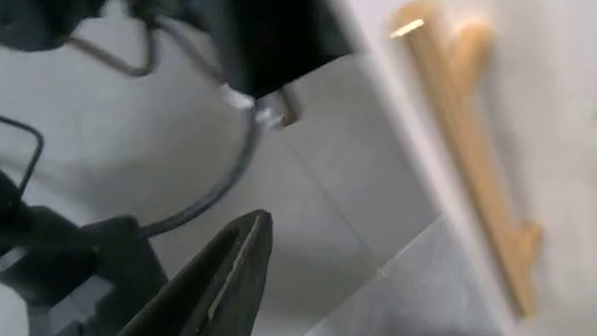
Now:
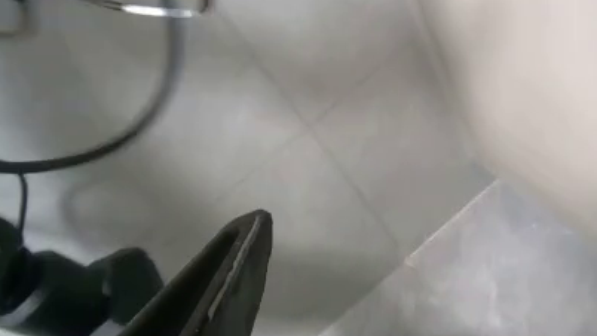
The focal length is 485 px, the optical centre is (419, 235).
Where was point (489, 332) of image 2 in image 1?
[476, 323]
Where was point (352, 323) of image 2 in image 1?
[341, 320]
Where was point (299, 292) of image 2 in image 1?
[287, 284]
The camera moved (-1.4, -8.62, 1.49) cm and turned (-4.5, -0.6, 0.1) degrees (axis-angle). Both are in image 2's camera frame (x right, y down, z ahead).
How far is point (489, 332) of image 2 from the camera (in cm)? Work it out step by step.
In image 1: (476, 323)
Lens distortion: small
Without the rotation = (476, 323) rotated by (4.5, 0.6, -0.1) degrees = (481, 284)
Disparity in y = 284 - 332 = -48 px
Pixels from centre = 284 - 235 = 49 px
Depth = (focal length · move down - pixels from centre · move ahead) / disparity = (485 · (-8.62) - 49 · 1.49) / (-48) = (-4180.7 - 73.01) / (-48) = -4253.71 / (-48) = 88.6 cm
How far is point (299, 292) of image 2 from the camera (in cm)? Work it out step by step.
In image 1: (287, 284)
Lens distortion: small
Without the rotation = (287, 284) rotated by (4.5, 0.6, -0.1) degrees = (293, 246)
Disparity in y = 246 - 292 = -46 px
Pixels from centre = 246 - 235 = 11 px
Depth = (focal length · move down - pixels from centre · move ahead) / disparity = (485 · (-8.62) - 11 · 1.49) / (-46) = (-4180.7 - 16.39) / (-46) = -4197.09 / (-46) = 91.2 cm
